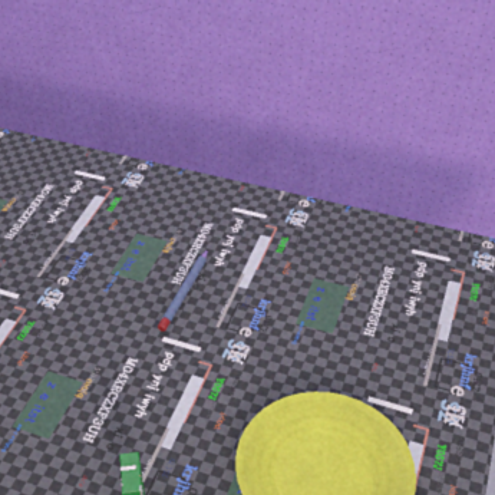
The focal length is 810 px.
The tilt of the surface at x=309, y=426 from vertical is 65 deg.
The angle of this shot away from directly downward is 46 deg.
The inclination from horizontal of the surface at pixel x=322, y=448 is 0 deg.
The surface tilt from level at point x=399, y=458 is 29 deg.
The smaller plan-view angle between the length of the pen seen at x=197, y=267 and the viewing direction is 20 deg.
